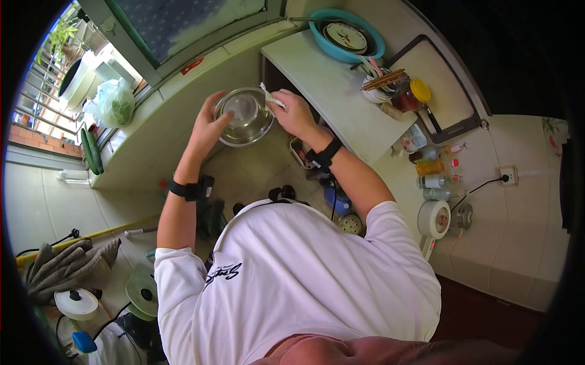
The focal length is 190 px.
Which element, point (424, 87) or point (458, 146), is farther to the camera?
point (458, 146)

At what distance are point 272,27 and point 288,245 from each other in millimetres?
810

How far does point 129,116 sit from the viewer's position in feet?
1.42

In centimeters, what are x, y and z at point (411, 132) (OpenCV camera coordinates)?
(53.9, -23.6, 67.0)

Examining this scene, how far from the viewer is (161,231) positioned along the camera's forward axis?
299mm

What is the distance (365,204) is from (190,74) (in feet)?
2.32

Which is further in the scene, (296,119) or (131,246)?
(131,246)

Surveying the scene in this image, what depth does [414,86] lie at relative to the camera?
48.5 centimetres

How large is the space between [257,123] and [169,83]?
0.44 m

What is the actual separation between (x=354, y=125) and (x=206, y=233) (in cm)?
117.5

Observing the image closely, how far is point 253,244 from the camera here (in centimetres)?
32.5

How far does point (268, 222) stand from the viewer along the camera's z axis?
1.237ft

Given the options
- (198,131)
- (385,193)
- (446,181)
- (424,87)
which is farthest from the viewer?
(446,181)

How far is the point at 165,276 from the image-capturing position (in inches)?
9.53

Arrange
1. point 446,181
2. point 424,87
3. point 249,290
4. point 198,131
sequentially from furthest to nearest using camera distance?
1. point 446,181
2. point 424,87
3. point 198,131
4. point 249,290

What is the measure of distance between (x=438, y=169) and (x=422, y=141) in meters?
0.16

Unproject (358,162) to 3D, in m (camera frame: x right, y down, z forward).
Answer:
(0.144, -0.049, 0.372)

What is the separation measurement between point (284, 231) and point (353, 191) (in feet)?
0.56

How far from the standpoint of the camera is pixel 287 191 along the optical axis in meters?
1.37

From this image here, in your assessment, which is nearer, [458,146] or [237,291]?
[237,291]

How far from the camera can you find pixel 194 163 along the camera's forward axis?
0.33 metres

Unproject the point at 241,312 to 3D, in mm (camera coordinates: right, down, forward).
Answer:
(-62, 165, 197)

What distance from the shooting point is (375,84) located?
0.50 metres
